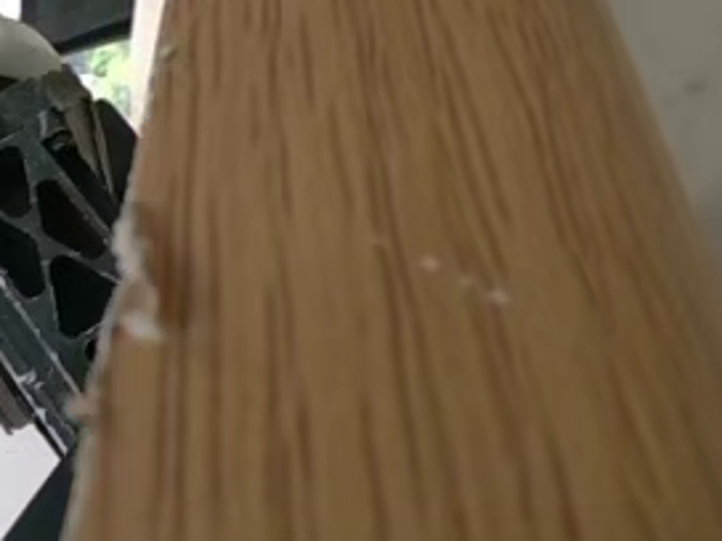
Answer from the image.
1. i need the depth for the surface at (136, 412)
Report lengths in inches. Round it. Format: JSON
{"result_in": 2}
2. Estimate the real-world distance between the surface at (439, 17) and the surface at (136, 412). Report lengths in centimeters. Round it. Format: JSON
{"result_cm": 4}
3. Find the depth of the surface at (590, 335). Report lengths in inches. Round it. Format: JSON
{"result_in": 2}
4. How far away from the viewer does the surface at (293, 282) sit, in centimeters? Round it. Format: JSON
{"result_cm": 6}
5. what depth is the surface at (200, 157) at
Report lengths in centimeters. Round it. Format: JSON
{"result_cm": 7}
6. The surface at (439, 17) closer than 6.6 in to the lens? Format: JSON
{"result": true}
